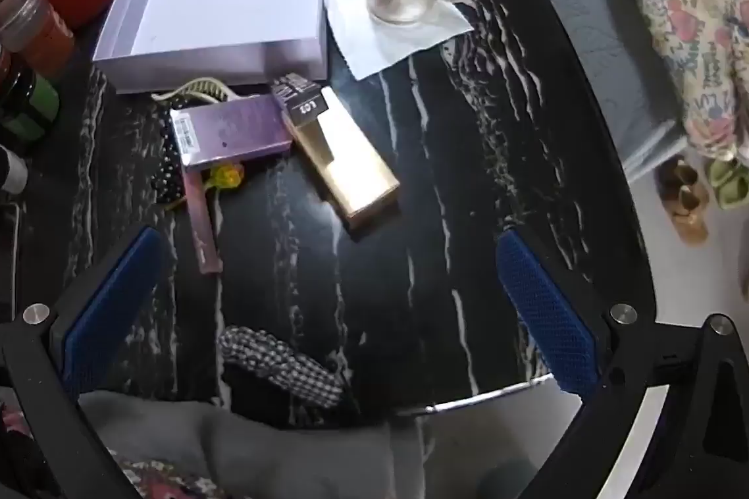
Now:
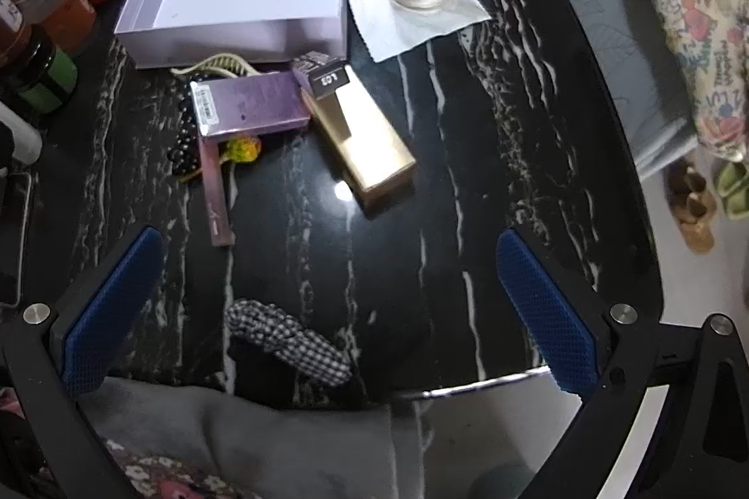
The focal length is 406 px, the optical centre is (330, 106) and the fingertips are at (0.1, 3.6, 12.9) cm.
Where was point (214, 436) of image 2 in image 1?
[212, 445]
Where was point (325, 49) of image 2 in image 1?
[304, 70]
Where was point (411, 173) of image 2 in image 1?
[395, 194]
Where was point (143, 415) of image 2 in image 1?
[140, 425]
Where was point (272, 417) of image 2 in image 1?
[269, 431]
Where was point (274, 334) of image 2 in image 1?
[266, 361]
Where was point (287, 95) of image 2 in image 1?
[268, 119]
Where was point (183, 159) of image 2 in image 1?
[166, 188]
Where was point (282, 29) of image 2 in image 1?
[261, 52]
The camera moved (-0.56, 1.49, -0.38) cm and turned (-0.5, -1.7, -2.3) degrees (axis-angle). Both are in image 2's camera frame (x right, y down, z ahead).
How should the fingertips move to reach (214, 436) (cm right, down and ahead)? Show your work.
Match in image 1: (212, 445)
Lens distortion: too large to triangulate
Depth ≈ 19.7 cm
Right of the camera ≈ -7.8 cm
Down from the camera ≈ 22.2 cm
Offset = (right, down, depth) − fingertips = (-7.8, 22.2, 19.7) − (0.1, 3.6, 12.9) = (-7.9, 18.6, 6.8) cm
Is that point where the fingertips would close? no
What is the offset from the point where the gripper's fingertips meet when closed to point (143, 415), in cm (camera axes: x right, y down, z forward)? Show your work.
Match in image 1: (140, 425)
Lens distortion: too large to triangulate
Depth ≈ 19.9 cm
Right of the camera ≈ -13.0 cm
Down from the camera ≈ 21.6 cm
Offset = (right, down, depth) − fingertips = (-13.0, 21.6, 19.9) − (0.1, 3.6, 12.9) = (-13.1, 18.0, 7.0) cm
Is that point where the fingertips would close? no
